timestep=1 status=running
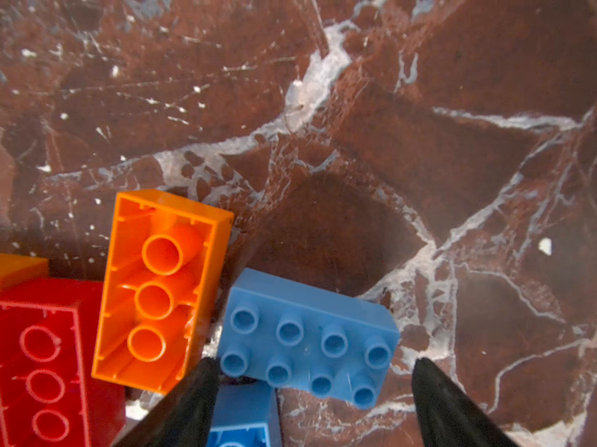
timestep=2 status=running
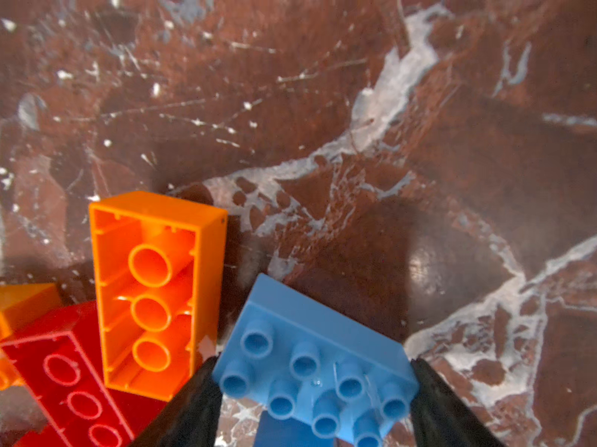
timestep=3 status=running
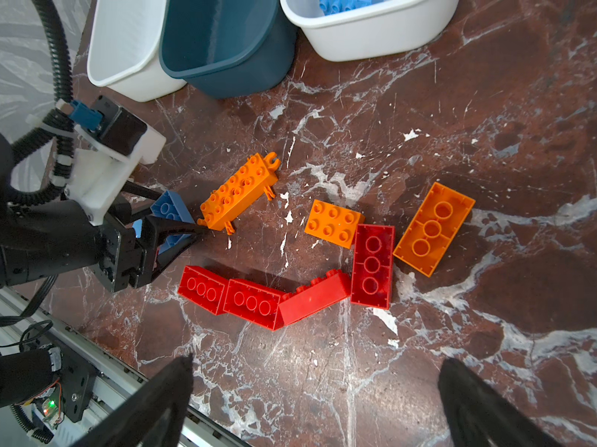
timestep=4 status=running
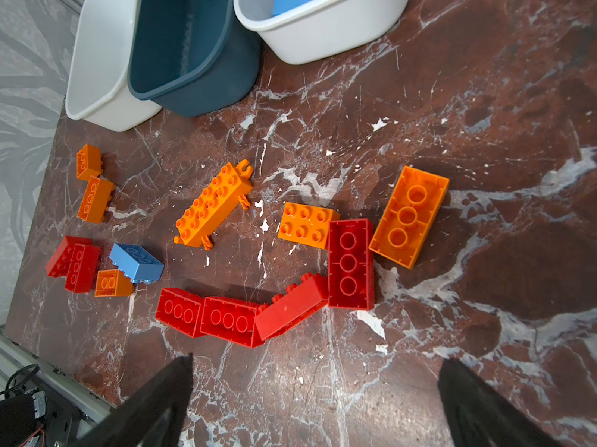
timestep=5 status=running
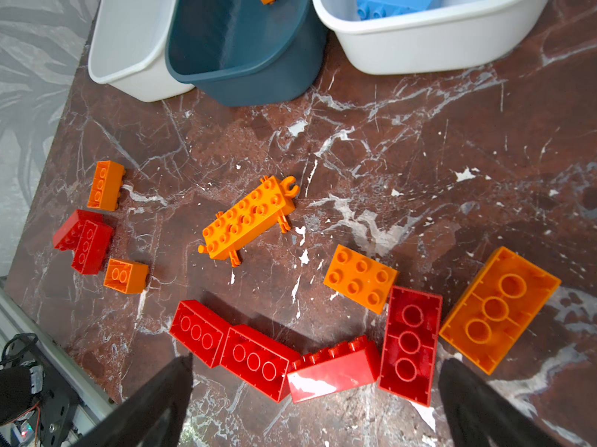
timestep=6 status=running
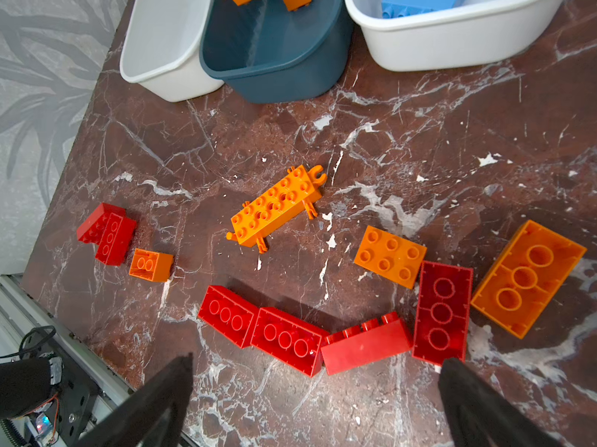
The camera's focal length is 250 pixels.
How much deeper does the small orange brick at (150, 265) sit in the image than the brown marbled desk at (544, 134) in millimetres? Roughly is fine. 143
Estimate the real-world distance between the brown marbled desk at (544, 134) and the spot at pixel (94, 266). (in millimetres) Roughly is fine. 561
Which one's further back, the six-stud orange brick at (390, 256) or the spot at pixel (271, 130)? spot at pixel (271, 130)
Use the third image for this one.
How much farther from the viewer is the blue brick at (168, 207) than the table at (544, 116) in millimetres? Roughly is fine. 126
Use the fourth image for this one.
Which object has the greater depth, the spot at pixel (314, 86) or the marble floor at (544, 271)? spot at pixel (314, 86)
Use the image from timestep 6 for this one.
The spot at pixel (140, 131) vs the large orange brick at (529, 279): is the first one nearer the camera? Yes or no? no
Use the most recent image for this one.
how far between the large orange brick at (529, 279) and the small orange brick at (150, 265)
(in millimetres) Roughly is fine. 370
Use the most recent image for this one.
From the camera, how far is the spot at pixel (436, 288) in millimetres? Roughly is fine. 178
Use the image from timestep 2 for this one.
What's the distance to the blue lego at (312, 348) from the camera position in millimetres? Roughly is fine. 75
